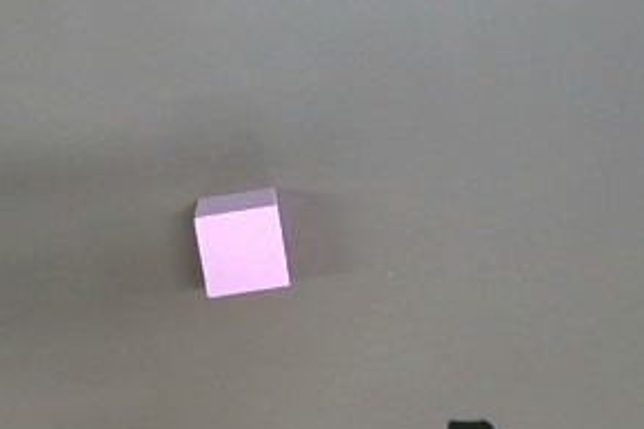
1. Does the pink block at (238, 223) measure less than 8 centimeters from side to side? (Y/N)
Y.
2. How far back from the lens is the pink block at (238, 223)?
Around 60.8 centimeters.
